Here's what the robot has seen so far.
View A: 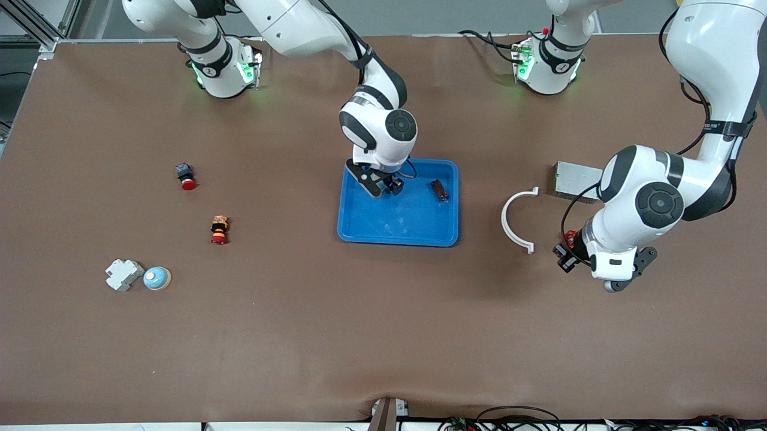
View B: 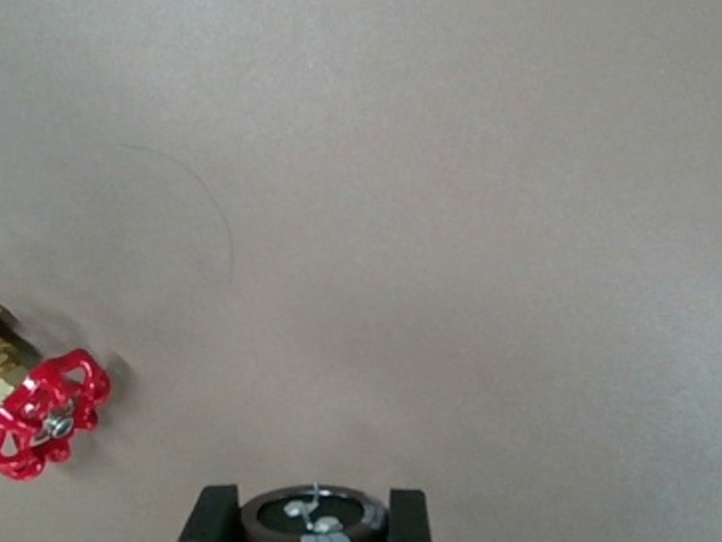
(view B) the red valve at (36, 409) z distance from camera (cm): 25.9
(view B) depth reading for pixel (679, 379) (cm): 29.1
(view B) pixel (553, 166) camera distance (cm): 28.3
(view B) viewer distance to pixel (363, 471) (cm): 30.2
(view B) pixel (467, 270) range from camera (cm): 29.0
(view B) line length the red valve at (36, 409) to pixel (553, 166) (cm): 20.0
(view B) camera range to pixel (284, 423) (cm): 30.1
